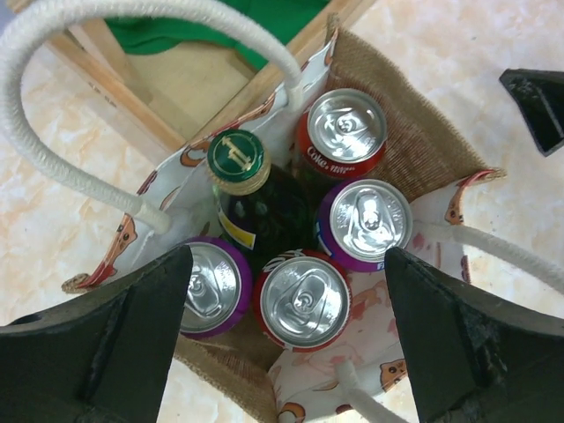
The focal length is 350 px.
[INFO] the red cola can located at (341, 131) forward offset from the gripper tips along the gripper's pointing direction: 10.9 centimeters
[INFO] the purple can located at (220, 288) along-axis offset from the fingertips: 1.7 centimeters
[INFO] the green-capped bottle left or right of hand: Left
[INFO] left or right from the jaws to the purple can located at (220, 288): Left
